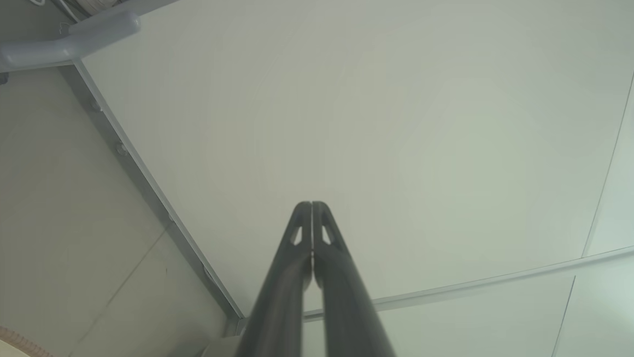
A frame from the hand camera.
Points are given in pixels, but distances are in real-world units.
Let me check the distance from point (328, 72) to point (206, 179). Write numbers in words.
Forty centimetres.
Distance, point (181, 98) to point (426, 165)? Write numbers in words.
Sixty-one centimetres.
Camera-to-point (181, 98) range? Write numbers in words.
Sixty centimetres.
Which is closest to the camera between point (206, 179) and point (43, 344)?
Point (43, 344).
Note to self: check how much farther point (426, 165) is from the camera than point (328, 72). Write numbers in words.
Eleven centimetres.
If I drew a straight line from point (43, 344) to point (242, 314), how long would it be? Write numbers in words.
Sixty-two centimetres.
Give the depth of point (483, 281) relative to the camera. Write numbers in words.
Eighty-seven centimetres.
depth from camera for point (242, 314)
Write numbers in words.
Ninety-six centimetres.
